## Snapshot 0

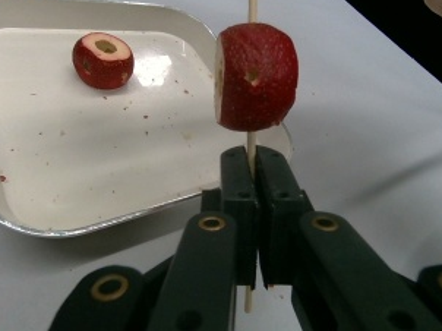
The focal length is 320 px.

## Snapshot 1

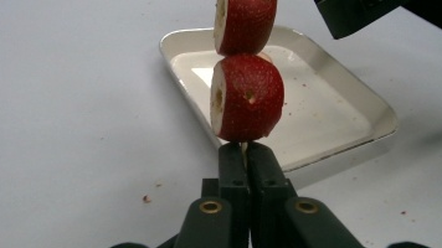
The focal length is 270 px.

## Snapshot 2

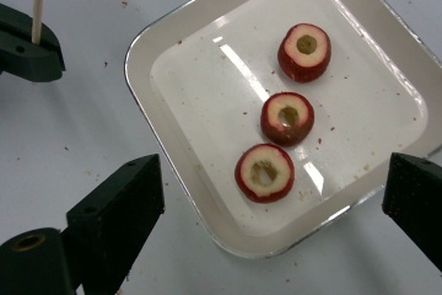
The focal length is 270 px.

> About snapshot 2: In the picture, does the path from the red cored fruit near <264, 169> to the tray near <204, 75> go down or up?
Up.
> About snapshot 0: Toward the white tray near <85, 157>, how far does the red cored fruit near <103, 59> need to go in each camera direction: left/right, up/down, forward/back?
Left 0.2cm / down 5.0cm / back 1.6cm.
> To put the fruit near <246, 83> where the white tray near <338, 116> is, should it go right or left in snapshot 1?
Right.
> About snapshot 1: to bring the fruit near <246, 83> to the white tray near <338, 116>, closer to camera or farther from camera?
Farther.
